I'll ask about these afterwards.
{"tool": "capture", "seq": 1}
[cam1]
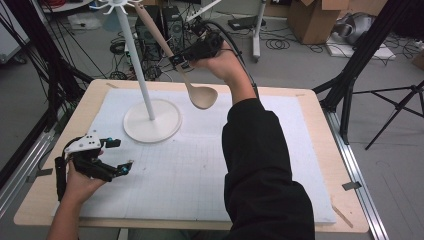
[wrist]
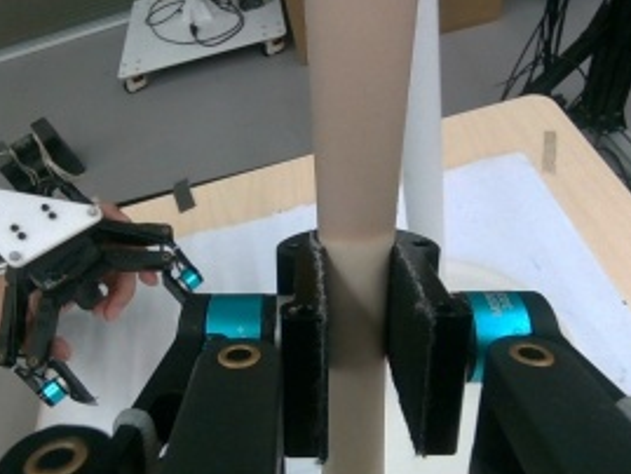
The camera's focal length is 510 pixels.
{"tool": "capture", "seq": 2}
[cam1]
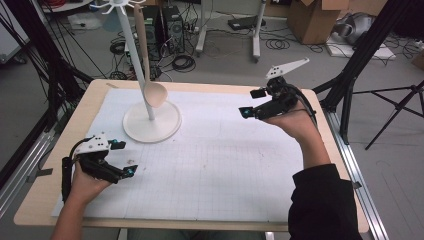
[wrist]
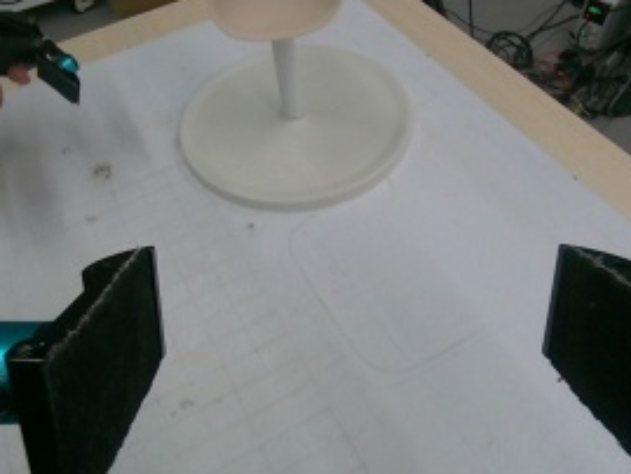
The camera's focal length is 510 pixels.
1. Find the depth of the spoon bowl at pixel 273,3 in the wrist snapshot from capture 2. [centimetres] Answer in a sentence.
The spoon bowl at pixel 273,3 in the wrist snapshot from capture 2 is at a depth of 36.1 centimetres.
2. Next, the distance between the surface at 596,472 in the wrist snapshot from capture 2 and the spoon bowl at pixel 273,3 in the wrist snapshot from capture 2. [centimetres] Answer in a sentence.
distance from the surface at 596,472 in the wrist snapshot from capture 2 to the spoon bowl at pixel 273,3 in the wrist snapshot from capture 2 is roughly 35.4 centimetres
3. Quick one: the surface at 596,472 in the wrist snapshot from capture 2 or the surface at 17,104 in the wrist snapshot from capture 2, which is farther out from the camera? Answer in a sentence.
As for the surface at 17,104 in the wrist snapshot from capture 2 and the surface at 596,472 in the wrist snapshot from capture 2, the farther away is the surface at 17,104 in the wrist snapshot from capture 2.
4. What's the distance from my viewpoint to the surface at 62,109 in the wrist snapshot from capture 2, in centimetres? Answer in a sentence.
The surface at 62,109 in the wrist snapshot from capture 2 has a depth from the camera of 50.5 centimetres.
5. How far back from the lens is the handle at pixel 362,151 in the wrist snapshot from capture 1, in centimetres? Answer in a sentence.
Relative to the camera, the handle at pixel 362,151 in the wrist snapshot from capture 1 sits at a depth of 8.5 centimetres.
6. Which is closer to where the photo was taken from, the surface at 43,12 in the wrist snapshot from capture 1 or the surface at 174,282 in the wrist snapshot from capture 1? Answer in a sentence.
Weighing the surface at 43,12 in the wrist snapshot from capture 1 against the surface at 174,282 in the wrist snapshot from capture 1 for camera distance, the nearer is the surface at 174,282 in the wrist snapshot from capture 1.
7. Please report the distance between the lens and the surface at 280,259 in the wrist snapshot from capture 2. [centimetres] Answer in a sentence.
The surface at 280,259 in the wrist snapshot from capture 2 sits 37.7 centimetres from the camera.
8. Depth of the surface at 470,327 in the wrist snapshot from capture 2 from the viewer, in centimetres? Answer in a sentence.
The surface at 470,327 in the wrist snapshot from capture 2 is at a depth of 33.3 centimetres.
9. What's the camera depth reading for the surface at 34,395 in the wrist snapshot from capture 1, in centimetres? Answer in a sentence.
As far as I can tell, the surface at 34,395 in the wrist snapshot from capture 1 is 132.7 centimetres from the camera.
